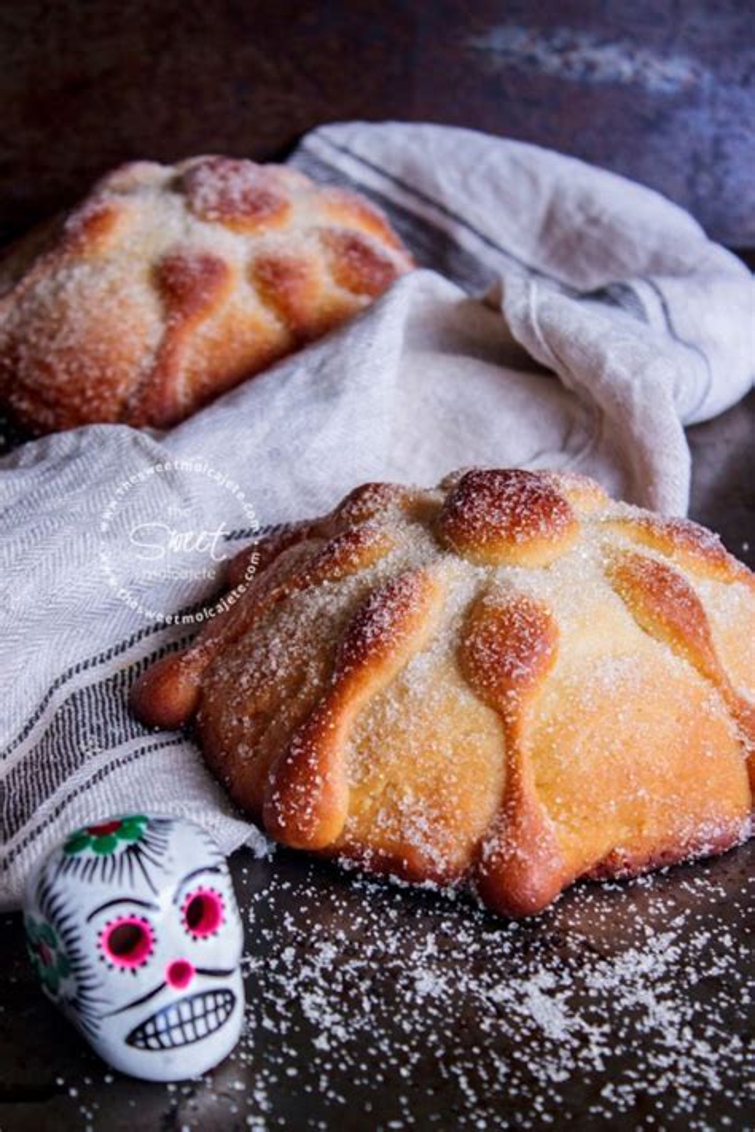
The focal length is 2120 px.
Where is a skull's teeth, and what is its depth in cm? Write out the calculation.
Position in the image: (183, 1021)
Opposite edges: (129, 1043), (233, 1000)
Span in the image = √((233 - 129)² + (1043 - 1000)²) = 113 px
True span ≈ 2.2 cm
Depth = focal length · true span / span in the image = 2120 · 2.2 / 113 = 41.3 cm
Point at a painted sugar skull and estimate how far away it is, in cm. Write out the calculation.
Position in the image: (140, 944)
Opposite edges: (99, 823), (188, 1075)
Span in the image = √((188 - 99)² + (1075 - 823)²) = 267 px
True span ≈ 5.2 cm
Depth = focal length · true span / span in the image = 2120 · 5.2 / 267 = 41.3 cm
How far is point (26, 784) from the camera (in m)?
0.503
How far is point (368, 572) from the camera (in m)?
0.508
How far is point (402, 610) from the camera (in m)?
0.483
